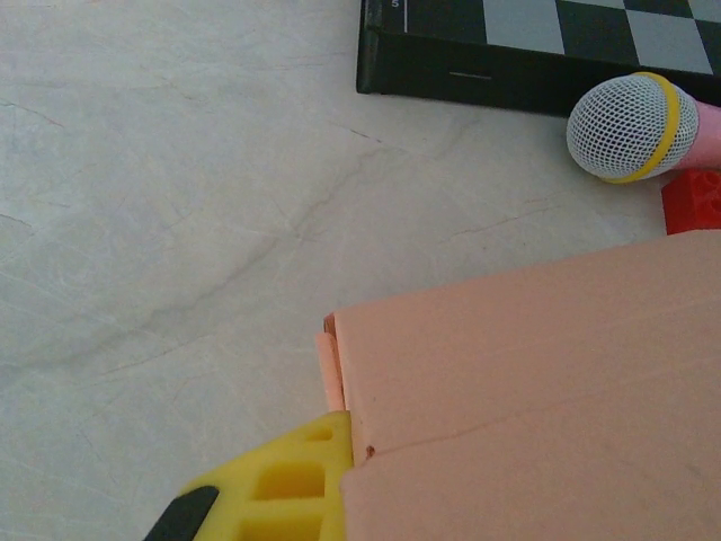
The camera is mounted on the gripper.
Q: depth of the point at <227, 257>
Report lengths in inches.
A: Approx. 7.8 inches.
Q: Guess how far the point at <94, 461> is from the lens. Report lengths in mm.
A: Approx. 162 millimeters.
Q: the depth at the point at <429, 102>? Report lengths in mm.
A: Approx. 247 millimeters.
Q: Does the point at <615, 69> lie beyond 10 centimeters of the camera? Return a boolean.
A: True
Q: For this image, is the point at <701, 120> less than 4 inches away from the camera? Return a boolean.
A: False
